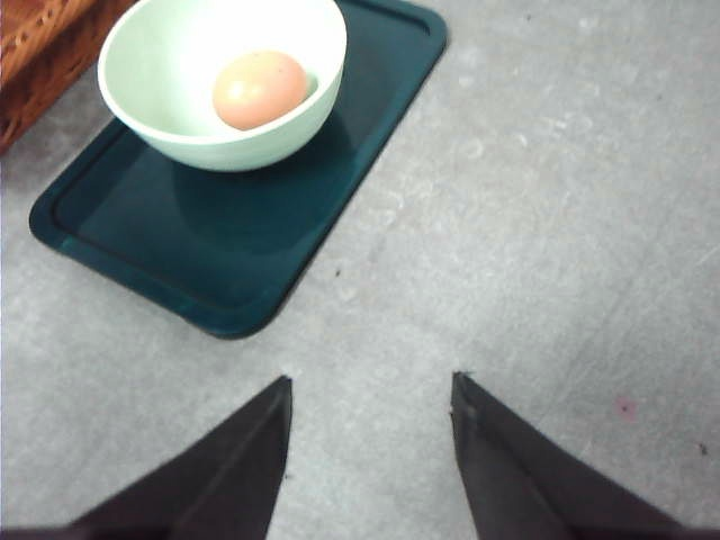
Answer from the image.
camera range to pixel (486, 237) = 29 centimeters
distance between pixel (286, 102) and pixel (92, 61) = 16 centimeters
pixel (331, 458) z distance from camera = 24 centimeters
pixel (444, 63) range from camera = 35 centimeters
pixel (586, 190) distance to camera = 30 centimeters
camera-to-pixel (286, 102) distance = 29 centimeters
